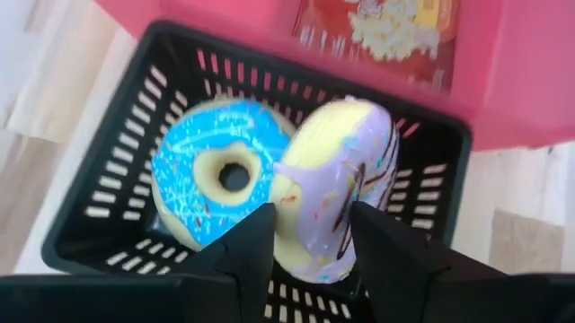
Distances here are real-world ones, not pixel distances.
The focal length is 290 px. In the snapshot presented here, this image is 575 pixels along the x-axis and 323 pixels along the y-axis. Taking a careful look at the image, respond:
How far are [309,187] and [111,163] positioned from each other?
0.091 m

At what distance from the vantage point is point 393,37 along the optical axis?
0.184 metres

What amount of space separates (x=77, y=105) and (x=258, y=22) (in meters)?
0.125

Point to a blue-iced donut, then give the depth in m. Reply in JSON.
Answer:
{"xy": [216, 175], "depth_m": 0.151}

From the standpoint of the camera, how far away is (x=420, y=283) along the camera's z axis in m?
0.061

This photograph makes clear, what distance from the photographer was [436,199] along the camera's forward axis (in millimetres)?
134

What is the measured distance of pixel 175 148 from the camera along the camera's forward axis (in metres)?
0.144

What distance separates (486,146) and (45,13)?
0.929 ft

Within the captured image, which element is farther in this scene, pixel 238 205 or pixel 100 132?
pixel 238 205

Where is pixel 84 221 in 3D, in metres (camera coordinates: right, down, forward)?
(-0.086, 0.024, 0.121)

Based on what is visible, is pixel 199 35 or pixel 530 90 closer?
pixel 199 35

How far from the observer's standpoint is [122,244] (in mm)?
136

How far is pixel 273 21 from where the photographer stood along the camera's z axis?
0.193 metres

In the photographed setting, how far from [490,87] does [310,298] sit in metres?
0.183

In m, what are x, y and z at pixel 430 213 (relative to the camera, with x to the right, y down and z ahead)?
(0.066, 0.023, 0.134)

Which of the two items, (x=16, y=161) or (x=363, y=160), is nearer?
(x=363, y=160)

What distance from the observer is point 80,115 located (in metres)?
0.177

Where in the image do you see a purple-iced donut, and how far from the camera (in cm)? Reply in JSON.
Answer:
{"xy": [346, 170], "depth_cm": 10.3}

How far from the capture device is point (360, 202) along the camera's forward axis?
0.342 ft
